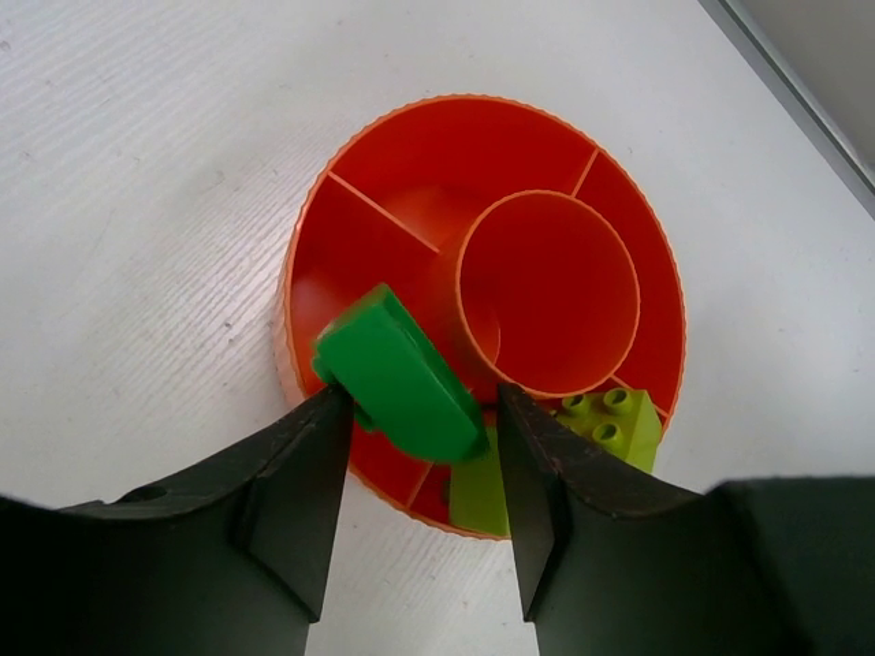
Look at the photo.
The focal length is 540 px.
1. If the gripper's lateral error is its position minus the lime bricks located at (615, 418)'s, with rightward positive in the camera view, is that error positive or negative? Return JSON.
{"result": "negative"}
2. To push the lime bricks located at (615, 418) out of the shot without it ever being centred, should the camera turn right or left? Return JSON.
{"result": "left"}
